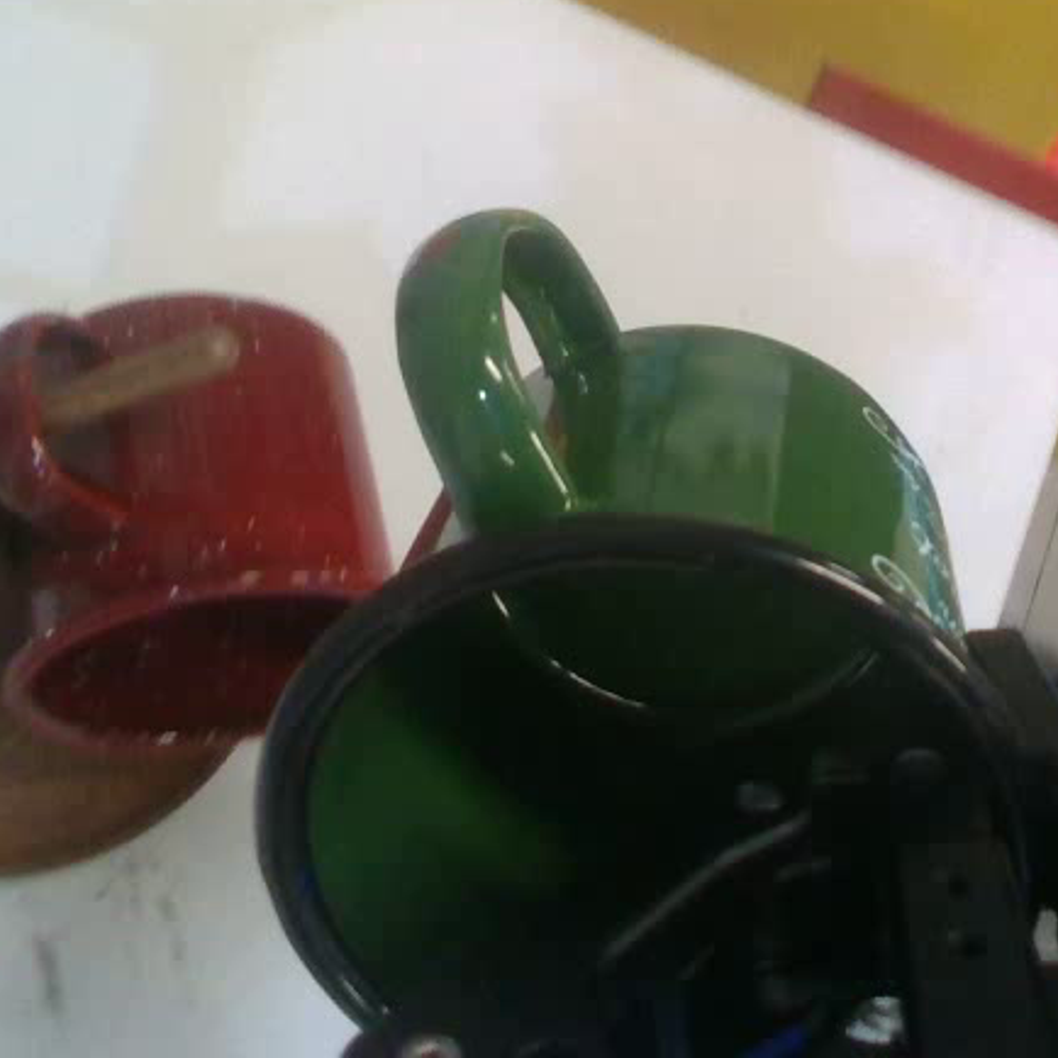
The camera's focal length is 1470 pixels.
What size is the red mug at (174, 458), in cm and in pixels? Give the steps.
Actual size ≈ 12.1 cm
Endpoints: (149, 297), (219, 741)
Apparent size = √((219 − 149)² + (741 − 297)²) = 449 px
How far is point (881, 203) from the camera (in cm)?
58.2
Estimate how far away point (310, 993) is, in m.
0.412
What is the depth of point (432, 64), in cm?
56.1
